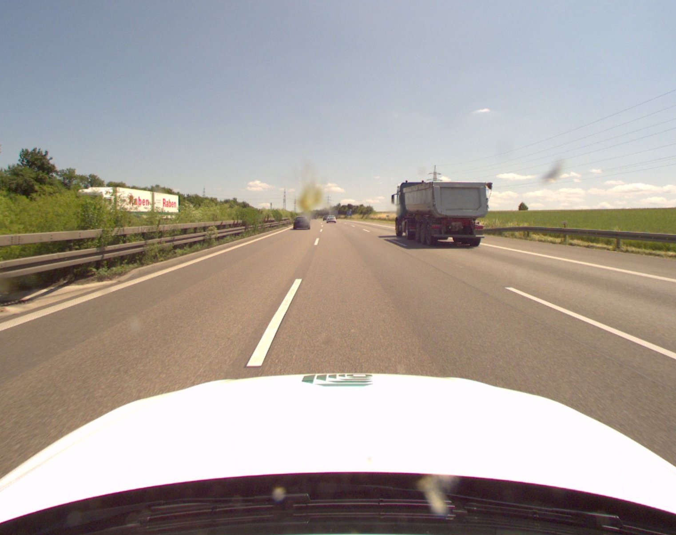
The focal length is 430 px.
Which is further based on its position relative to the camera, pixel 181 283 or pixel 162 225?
pixel 162 225

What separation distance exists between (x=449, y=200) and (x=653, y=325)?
13.4 metres

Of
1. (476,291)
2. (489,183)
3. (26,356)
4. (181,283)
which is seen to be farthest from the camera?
(489,183)

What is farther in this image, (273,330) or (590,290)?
(590,290)

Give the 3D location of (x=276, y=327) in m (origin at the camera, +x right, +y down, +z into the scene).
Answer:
(-0.82, 0.77, 5.93)

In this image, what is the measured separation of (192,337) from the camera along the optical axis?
5.54 metres

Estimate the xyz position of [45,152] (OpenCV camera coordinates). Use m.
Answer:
(-33.12, -12.89, 47.09)

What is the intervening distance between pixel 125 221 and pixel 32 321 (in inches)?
253

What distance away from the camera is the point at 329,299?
783 centimetres

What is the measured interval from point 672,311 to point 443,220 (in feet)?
43.0

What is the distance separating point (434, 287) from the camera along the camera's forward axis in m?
8.86

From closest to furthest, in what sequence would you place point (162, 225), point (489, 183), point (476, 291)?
point (476, 291)
point (162, 225)
point (489, 183)

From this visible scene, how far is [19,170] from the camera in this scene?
43.3m

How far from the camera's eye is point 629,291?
828 cm

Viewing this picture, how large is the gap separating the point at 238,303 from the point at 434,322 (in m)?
3.33

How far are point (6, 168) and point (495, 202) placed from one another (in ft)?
158

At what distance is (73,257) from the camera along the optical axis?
951 centimetres

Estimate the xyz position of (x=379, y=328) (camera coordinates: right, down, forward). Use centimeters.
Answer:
(54, 77, 581)

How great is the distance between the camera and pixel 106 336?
5.58 m

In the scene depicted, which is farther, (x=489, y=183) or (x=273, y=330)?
(x=489, y=183)

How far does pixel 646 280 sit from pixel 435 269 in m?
4.60

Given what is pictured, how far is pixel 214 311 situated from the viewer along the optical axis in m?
6.99

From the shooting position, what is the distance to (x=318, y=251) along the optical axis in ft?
58.6
